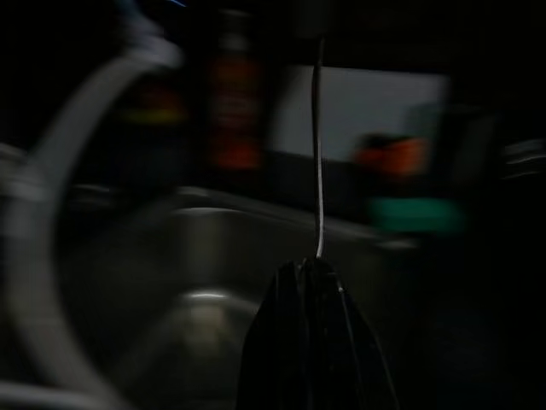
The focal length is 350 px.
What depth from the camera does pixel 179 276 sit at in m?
0.569

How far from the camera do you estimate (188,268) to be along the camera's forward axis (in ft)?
1.898

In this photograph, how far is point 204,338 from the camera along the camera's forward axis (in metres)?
0.540

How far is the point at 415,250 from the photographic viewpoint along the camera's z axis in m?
0.457

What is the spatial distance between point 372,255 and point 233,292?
0.258 m

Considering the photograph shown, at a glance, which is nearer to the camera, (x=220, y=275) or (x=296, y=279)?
(x=296, y=279)

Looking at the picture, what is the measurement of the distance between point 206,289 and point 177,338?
0.094m

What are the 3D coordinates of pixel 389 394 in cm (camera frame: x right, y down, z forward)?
(2.1, 3.5, 6.4)

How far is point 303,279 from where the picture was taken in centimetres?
9.3

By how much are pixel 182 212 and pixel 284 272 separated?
476 mm

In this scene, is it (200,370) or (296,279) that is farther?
(200,370)

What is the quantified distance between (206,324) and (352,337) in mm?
532

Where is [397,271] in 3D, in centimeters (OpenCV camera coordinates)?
(15.4, 8.4, 44.8)

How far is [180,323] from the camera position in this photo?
552mm

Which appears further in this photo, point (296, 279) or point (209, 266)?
point (209, 266)

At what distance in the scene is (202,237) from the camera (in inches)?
22.77

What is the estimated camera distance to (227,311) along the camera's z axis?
58.1 cm

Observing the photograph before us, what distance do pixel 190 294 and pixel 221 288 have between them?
0.053m

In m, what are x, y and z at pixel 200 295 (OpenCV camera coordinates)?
(-0.135, 0.153, 0.594)

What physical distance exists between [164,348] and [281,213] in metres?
0.270

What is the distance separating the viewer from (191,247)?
57.2cm
